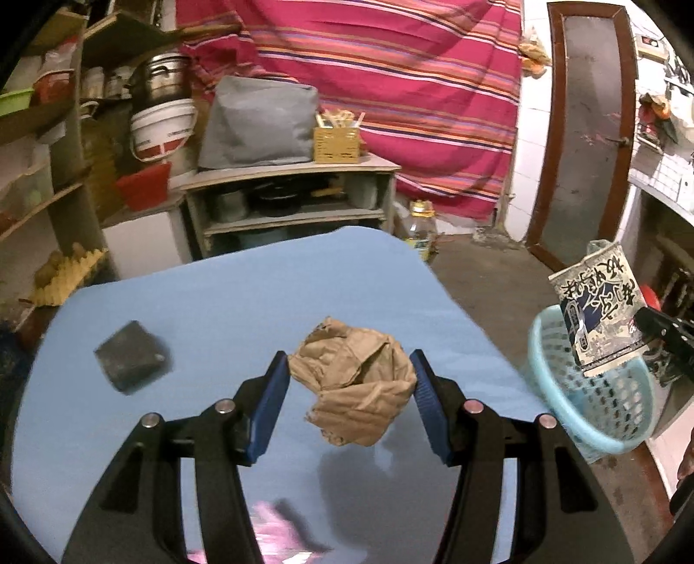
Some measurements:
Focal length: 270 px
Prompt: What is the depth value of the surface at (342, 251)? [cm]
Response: ~45.1 centimetres

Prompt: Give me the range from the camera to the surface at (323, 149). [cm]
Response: ~82.6 centimetres

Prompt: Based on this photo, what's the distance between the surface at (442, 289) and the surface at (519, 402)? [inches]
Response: ~7.9 inches

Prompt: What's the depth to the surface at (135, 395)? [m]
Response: ~0.211 metres

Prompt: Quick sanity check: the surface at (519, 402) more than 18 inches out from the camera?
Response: no

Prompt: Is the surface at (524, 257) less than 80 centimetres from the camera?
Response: no

